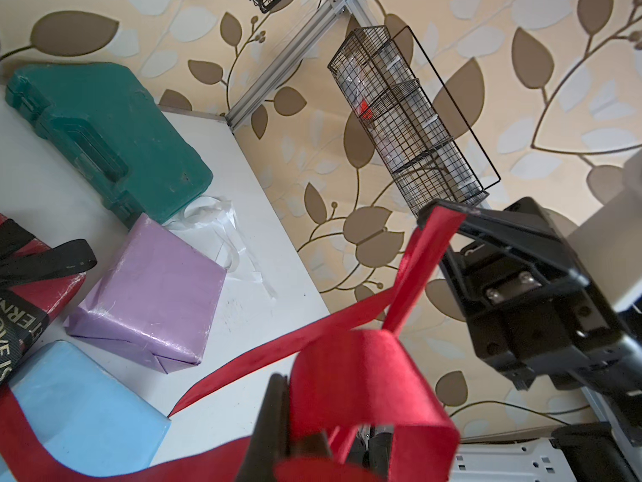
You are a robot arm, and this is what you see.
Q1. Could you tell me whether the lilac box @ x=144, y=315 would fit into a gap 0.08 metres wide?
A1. no

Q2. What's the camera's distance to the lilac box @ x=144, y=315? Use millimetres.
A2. 309 millimetres

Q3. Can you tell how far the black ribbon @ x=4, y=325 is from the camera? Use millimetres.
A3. 219 millimetres

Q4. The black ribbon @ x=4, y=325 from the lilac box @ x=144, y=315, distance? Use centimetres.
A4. 11.2 centimetres

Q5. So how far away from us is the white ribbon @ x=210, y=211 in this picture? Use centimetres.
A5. 54.9 centimetres

